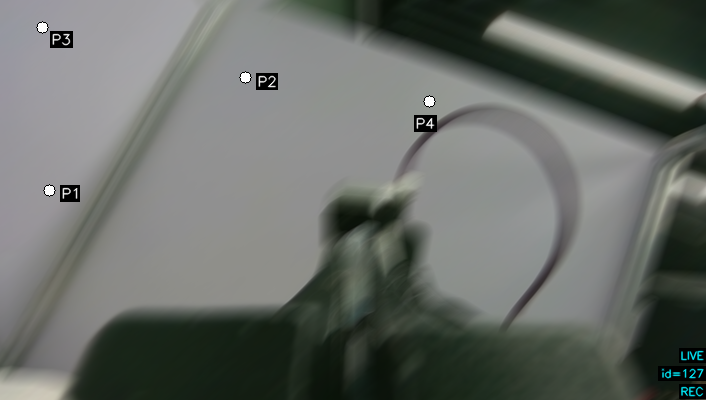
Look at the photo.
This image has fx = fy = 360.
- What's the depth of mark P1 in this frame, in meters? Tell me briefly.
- Mark P1 sits about 0.651 m away.
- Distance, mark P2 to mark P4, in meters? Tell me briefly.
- They're about 0.408 m apart.
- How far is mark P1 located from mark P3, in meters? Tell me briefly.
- 0.281 m or so.
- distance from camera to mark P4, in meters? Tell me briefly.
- It's roughly 0.757 m from the lens.
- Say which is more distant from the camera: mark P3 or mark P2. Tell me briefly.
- Mark P2 is more distant.
